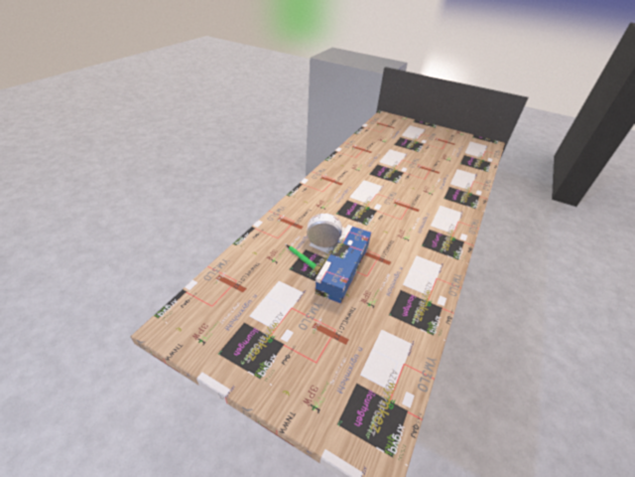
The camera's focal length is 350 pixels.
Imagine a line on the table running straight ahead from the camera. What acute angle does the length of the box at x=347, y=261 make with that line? 21 deg
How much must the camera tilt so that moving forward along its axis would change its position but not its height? 42 deg
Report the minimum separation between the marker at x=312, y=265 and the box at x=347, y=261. 0.015 m
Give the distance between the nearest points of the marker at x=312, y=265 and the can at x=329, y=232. 0.039 m
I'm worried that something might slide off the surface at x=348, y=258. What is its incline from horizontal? 0 deg
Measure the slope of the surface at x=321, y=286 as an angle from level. 89 deg
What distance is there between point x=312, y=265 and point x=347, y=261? 0.090 m
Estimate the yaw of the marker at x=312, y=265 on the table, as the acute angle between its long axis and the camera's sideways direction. 45 deg
